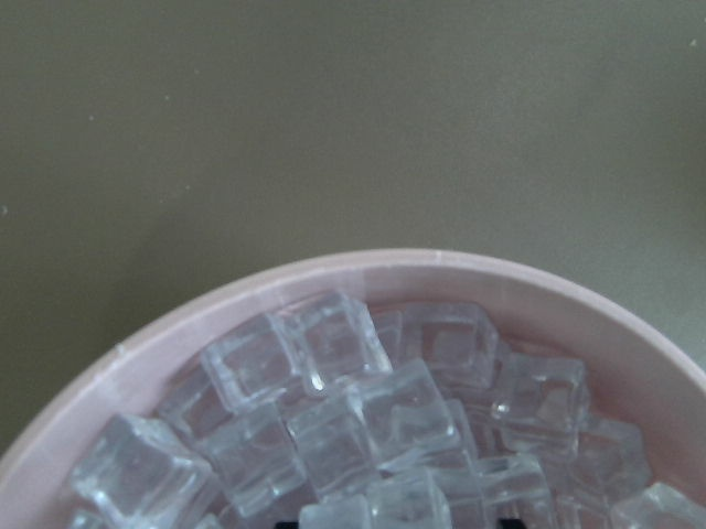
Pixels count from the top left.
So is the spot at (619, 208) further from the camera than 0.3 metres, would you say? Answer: no
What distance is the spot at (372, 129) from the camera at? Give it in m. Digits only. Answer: 0.213
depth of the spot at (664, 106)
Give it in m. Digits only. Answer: 0.230
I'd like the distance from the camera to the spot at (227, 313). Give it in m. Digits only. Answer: 0.116
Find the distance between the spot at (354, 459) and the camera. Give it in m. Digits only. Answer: 0.147
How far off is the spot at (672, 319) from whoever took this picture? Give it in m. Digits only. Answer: 0.227
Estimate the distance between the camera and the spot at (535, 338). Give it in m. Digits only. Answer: 0.152
